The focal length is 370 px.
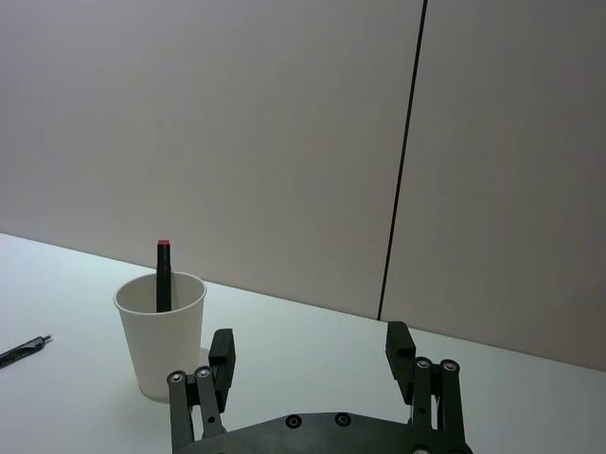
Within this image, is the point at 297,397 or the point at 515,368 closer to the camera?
the point at 297,397

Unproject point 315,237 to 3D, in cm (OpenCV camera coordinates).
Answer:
(2.4, 1.5, 54.5)

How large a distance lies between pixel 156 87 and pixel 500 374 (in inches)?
23.98

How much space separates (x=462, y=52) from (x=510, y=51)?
47 millimetres

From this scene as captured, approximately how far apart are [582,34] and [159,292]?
0.505 m

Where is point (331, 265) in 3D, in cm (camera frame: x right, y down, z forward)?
(4.8, 5.6, 55.0)

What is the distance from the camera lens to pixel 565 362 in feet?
1.553

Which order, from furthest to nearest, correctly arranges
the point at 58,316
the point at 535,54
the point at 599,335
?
the point at 58,316, the point at 599,335, the point at 535,54

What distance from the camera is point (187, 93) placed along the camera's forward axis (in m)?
0.539

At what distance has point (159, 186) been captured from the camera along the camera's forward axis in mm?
609

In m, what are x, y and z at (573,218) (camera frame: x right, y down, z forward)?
(0.310, -0.011, 0.417)

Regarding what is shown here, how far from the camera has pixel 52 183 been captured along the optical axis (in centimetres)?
68.5

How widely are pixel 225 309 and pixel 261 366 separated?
0.133 metres

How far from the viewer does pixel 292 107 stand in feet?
1.624

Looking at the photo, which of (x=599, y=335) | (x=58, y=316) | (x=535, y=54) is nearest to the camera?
(x=535, y=54)

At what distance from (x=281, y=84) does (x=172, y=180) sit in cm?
23.7

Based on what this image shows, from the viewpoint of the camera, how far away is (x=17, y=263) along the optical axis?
658 mm

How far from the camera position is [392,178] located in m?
0.480

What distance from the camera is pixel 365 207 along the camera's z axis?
505mm

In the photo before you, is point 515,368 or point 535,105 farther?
point 515,368

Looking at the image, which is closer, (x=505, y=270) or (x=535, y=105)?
(x=535, y=105)

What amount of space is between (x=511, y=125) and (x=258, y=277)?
0.405m

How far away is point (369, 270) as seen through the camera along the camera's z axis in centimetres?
53.1
